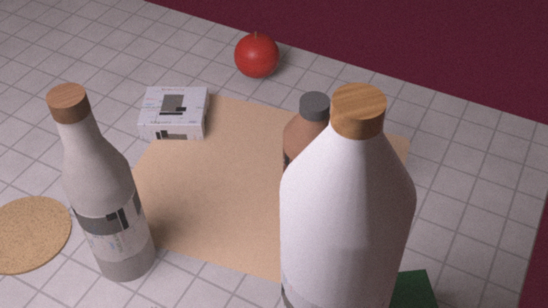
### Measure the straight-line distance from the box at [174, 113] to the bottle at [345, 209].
about 431 millimeters

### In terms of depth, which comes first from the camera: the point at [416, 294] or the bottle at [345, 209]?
the bottle at [345, 209]

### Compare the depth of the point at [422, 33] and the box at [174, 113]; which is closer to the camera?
the box at [174, 113]

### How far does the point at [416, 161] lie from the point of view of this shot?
about 692 millimeters

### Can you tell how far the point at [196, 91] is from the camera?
about 743 millimeters

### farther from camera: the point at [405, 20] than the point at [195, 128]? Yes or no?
yes

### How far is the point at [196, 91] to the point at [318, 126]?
about 247 millimeters

